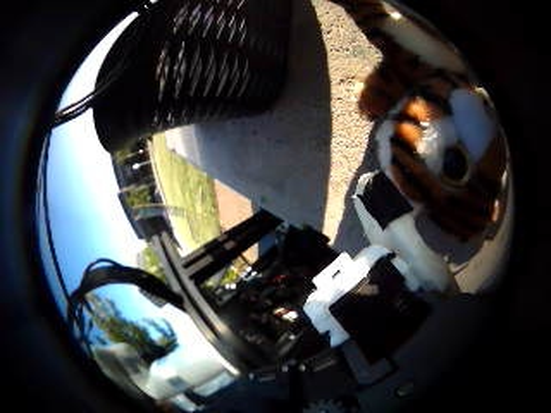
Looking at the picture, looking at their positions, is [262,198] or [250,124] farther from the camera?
[262,198]

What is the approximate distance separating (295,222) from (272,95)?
15.3 centimetres

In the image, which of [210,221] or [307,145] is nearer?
[307,145]

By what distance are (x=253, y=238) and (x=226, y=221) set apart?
5.239 feet

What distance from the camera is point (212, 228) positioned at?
2.253 m

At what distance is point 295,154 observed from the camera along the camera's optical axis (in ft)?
0.435

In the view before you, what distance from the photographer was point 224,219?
70.07 inches

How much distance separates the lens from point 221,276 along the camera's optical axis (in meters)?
0.260

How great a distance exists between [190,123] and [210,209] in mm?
2104

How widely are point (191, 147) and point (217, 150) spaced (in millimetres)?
154

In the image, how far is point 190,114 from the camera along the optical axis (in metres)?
0.065

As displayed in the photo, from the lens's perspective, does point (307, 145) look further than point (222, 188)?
No

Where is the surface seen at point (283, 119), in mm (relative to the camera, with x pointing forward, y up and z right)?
(122, 88, 10)

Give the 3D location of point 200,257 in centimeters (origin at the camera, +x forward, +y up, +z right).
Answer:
(21.5, -10.2, -13.7)

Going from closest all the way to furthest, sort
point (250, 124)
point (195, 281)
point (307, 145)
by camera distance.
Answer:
1. point (307, 145)
2. point (250, 124)
3. point (195, 281)

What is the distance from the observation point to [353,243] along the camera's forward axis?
0.429 feet

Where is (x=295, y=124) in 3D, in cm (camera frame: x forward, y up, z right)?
(11.7, 7.8, 2.1)

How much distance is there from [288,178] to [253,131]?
0.246 feet

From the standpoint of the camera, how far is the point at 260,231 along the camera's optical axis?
304mm

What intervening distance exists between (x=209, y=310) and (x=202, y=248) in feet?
0.387

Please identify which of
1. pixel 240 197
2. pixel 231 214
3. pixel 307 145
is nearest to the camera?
pixel 307 145

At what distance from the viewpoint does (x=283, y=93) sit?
10.7cm

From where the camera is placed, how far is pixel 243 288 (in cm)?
35.5
